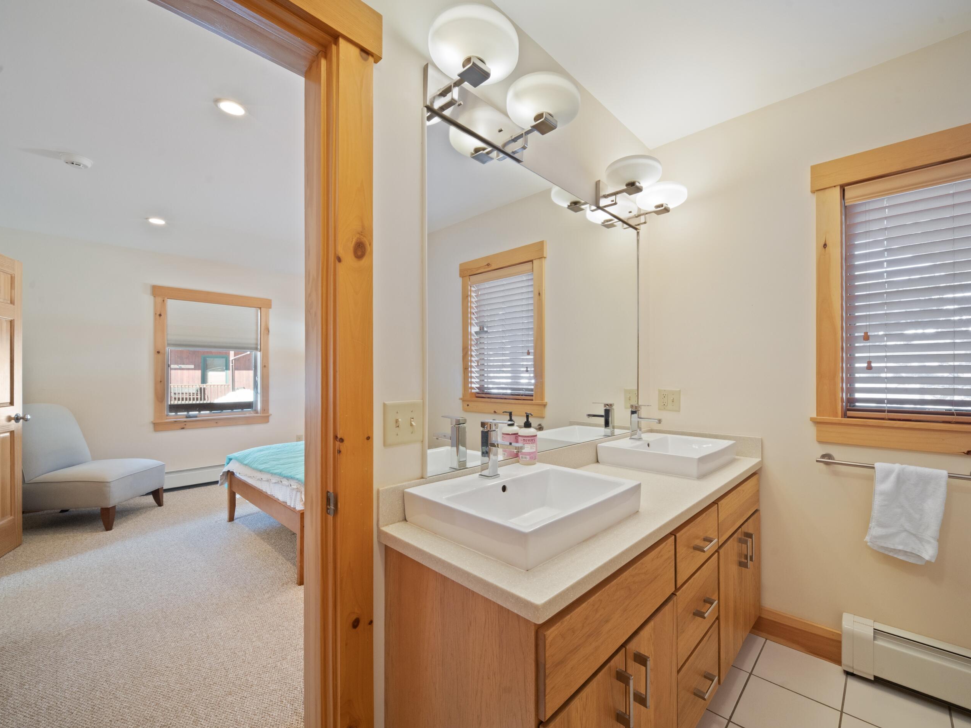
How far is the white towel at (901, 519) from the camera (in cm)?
148.3
